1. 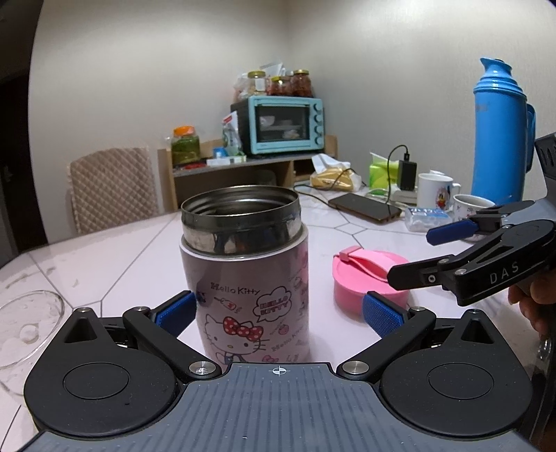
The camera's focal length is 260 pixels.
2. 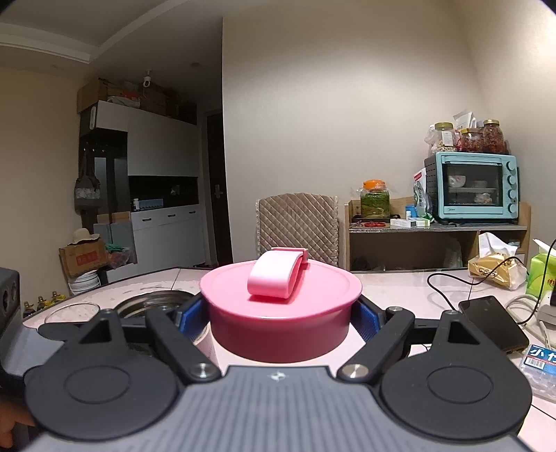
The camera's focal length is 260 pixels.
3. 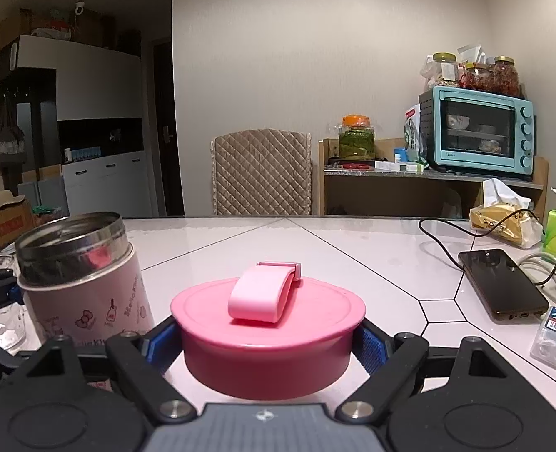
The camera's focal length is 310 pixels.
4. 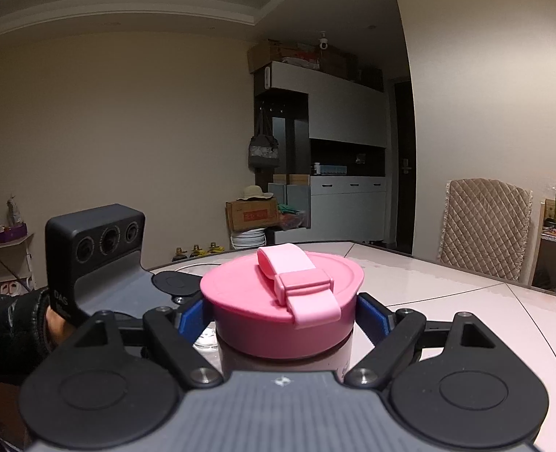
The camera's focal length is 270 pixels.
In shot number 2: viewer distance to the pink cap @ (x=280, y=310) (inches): 4.1
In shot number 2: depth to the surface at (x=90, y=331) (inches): 2.6
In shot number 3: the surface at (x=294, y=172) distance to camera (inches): 50.9
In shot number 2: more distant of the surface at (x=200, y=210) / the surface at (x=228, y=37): surface at (x=200, y=210)
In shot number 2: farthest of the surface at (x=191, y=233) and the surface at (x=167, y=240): surface at (x=191, y=233)
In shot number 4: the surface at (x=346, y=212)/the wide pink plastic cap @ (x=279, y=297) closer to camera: wide pink plastic cap @ (x=279, y=297)
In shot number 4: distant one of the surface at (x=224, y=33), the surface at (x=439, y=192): surface at (x=224, y=33)
